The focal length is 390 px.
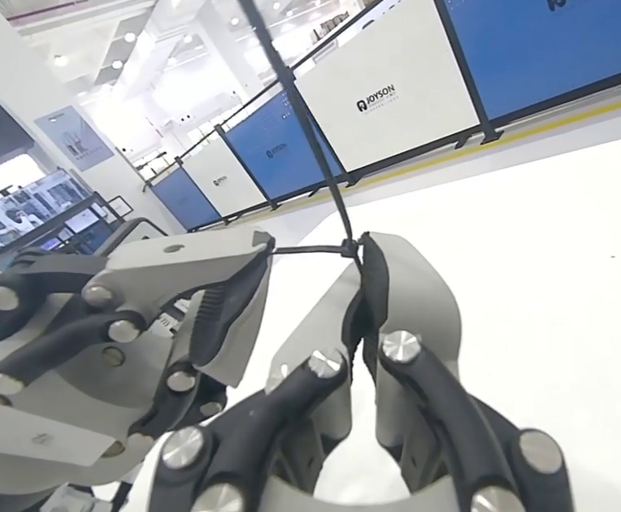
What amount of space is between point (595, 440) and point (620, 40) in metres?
2.255

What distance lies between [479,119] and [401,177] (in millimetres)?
636

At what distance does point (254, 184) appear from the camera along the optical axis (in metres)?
3.924

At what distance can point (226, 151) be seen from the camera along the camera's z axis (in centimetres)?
383.5

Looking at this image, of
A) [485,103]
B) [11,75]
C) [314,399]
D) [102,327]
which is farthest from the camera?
[11,75]

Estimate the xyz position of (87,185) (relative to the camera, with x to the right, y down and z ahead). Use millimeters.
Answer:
(-2592, -852, 4912)

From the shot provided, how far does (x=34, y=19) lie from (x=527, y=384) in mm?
7656

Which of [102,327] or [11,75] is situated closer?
[102,327]

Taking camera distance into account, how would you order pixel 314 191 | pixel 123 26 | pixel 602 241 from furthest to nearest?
pixel 123 26 > pixel 314 191 > pixel 602 241

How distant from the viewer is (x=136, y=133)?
663.0cm

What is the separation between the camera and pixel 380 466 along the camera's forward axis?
0.237 m

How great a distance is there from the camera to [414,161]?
2.717 metres

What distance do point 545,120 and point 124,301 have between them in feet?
7.892

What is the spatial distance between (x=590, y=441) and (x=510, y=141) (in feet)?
7.296

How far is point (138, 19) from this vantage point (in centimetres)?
650.5

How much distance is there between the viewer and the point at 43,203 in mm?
4553

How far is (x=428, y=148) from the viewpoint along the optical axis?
2559 millimetres

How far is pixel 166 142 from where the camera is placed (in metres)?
6.765

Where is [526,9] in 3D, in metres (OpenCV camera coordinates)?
(1.124, -1.272, 1.742)

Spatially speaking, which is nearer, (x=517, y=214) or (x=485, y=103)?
(x=517, y=214)

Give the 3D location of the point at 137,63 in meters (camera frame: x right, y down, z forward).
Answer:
(-2.675, -3.126, 6.521)

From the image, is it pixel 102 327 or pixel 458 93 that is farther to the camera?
pixel 458 93

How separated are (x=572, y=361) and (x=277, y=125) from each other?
3.247 meters
